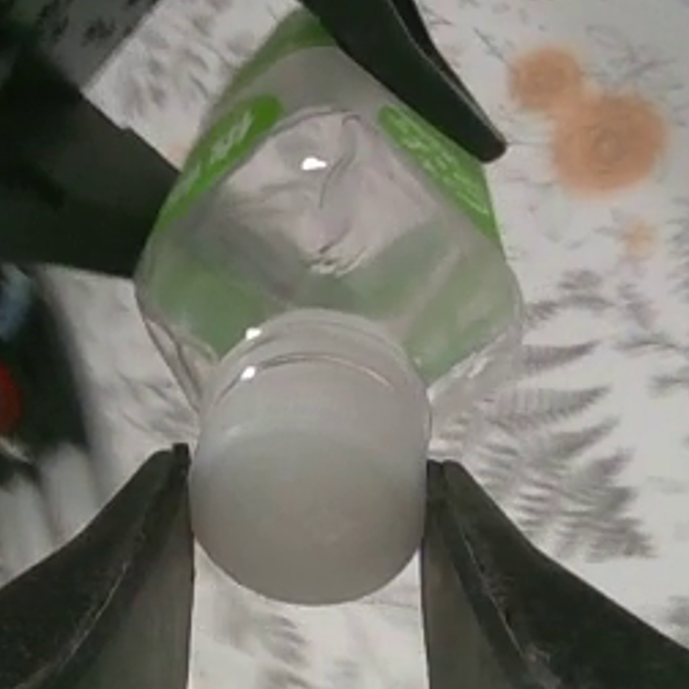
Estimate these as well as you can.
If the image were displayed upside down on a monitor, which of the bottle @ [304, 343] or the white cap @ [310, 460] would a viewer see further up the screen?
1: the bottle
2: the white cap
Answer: 2
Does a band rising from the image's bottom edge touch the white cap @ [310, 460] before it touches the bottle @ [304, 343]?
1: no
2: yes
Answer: 2
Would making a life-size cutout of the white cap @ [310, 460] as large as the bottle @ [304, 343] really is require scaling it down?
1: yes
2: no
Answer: 2
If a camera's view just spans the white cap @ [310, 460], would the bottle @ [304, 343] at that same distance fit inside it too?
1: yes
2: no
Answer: 2
